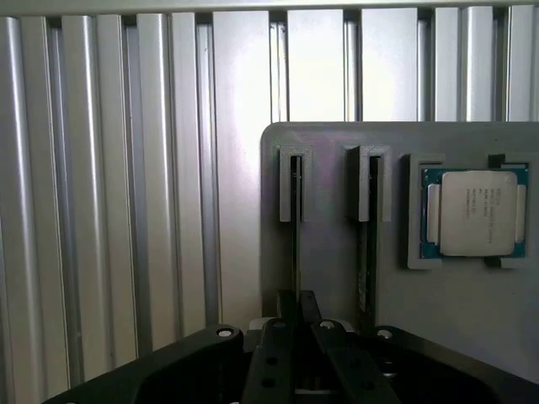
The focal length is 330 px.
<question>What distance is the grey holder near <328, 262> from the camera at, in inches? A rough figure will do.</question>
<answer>7 inches</answer>
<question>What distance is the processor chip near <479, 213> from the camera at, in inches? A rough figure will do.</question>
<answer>6 inches</answer>
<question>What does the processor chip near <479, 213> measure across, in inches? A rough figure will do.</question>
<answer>2 inches</answer>
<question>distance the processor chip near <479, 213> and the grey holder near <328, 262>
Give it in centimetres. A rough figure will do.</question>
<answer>8 centimetres</answer>
